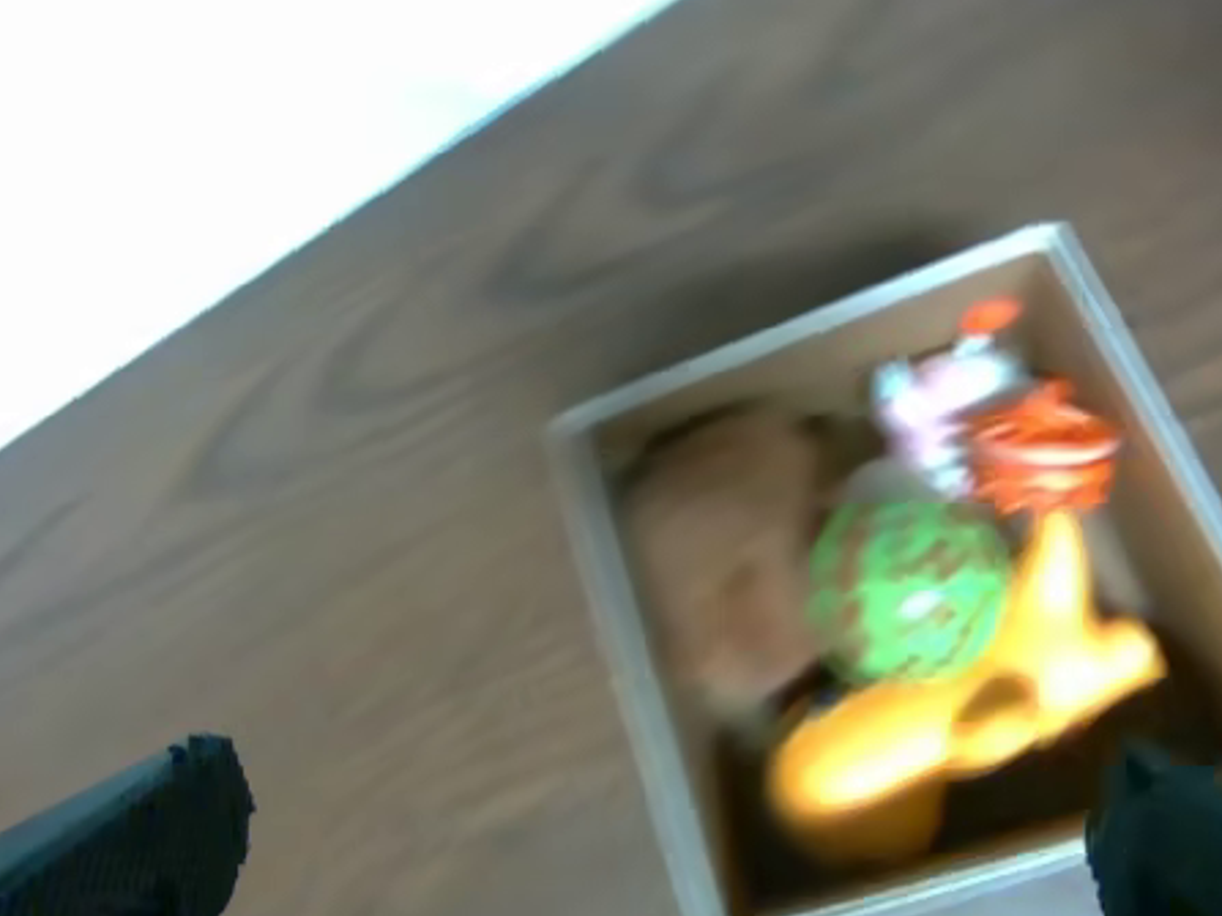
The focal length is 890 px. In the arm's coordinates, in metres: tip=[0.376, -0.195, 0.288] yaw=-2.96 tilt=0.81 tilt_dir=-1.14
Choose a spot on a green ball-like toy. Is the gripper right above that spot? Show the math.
Green ball-like toy: pixel (914, 586)
Where the gripper would land: (810, 772)
Gap right in the picture ≈ 0.038 m
Gap up in the picture ≈ 0.055 m
Picture right, in the arm's axes = (cos(yaw), sin(yaw)) = (cos(-2.96), sin(-2.96)) = (-0.984, -0.181)
Picture up, in the arm's axes = (-sin(yaw), cos(yaw)) = (0.181, -0.984)
Move = gap right × picture right + gap up × picture up = 0.038 × (-0.984, -0.181) + 0.055 × (0.181, -0.984) = (-0.027, -0.061) m
Goal = tip + move = (0.376, -0.195) + (-0.027, -0.061) = (0.349, -0.256) m
Length of the move = √((-0.027)² + (-0.061)²) = 0.067 m
Lined up (within 0.02 m)? 0.067 ≥ 0.02, so no
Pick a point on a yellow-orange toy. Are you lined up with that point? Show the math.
Yellow-orange toy: pixel (971, 723)
Where the gripper would land: (810, 772)
Gap right in the picture ≈ 0.054 m
Gap up in the picture ≈ 0.016 m
Picture right, in the arm's axes = (cos(yaw), sin(yaw)) = (cos(-2.96), sin(-2.96)) = (-0.984, -0.181)
Picture up, in the arm's axes = (-sin(yaw), cos(yaw)) = (0.181, -0.984)
Move = gap right × picture right + gap up × picture up = 0.054 × (-0.984, -0.181) + 0.016 × (0.181, -0.984) = (-0.050, -0.026) m
Goal = tip + move = (0.376, -0.195) + (-0.050, -0.026) = (0.326, -0.221) m
Length of the move = √((-0.050)² + (-0.026)²) = 0.056 m
Lined up (within 0.02 m)? 0.056 ≥ 0.02, so no
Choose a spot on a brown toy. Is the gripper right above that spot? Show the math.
Brown toy: pixel (712, 537)
Where the gripper would land: (810, 772)
Gap right in the picture ≈ -0.029 m
Gap up in the picture ≈ 0.079 m
Picture right, in the arm's axes = (cos(yaw), sin(yaw)) = (cos(-2.96), sin(-2.96)) = (-0.984, -0.181)
Picture up, in the arm's axes = (-sin(yaw), cos(yaw)) = (0.181, -0.984)
Move = gap right × picture right + gap up × picture up = -0.029 × (-0.984, -0.181) + 0.079 × (0.181, -0.984) = (0.043, -0.072) m
Goal = tip + move = (0.376, -0.195) + (0.043, -0.072) = (0.419, -0.267) m
Length of the move = √(0.043² + (-0.072)²) = 0.084 m
Lined up (within 0.02 m)? 0.084 ≥ 0.02, so no
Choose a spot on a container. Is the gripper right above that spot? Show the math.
Container: pixel (810, 326)
Where the gripper would land: (810, 772)
Gap right in the picture ≈ 0.010 m
Gap up in the picture ≈ 0.152 m
Picture right, in the arm's axes = (cos(yaw), sin(yaw)) = (cos(-2.96), sin(-2.96)) = (-0.984, -0.181)
Picture up, in the arm's axes = (-sin(yaw), cos(yaw)) = (0.181, -0.984)
Move = gap right × picture right + gap up × picture up = 0.010 × (-0.984, -0.181) + 0.152 × (0.181, -0.984) = (0.018, -0.151) m
Goal = tip + move = (0.376, -0.195) + (0.018, -0.151) = (0.394, -0.346) m
Length of the move = √(0.018² + (-0.151)²) = 0.152 m
Lined up (within 0.02 m)? 0.152 ≥ 0.02, so no
